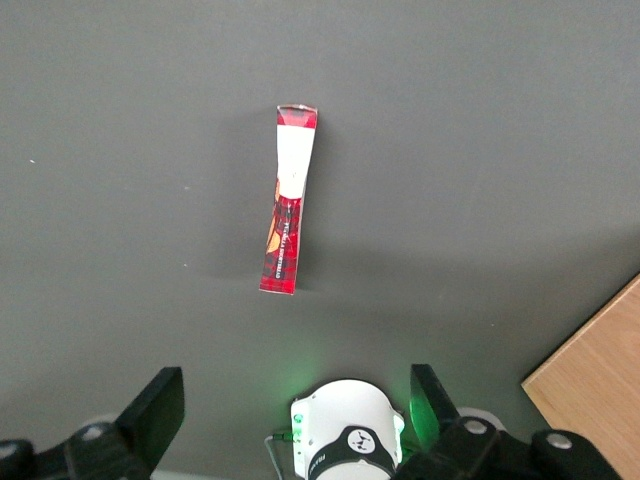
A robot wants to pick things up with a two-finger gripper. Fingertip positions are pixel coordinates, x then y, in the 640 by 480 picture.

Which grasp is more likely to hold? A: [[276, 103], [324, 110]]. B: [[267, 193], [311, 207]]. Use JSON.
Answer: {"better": "B", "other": "off_balance"}

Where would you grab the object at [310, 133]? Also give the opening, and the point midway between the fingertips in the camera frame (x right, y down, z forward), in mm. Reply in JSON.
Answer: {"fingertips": [[266, 200], [311, 206]], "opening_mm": 52, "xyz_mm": [-39, -48, 444]}

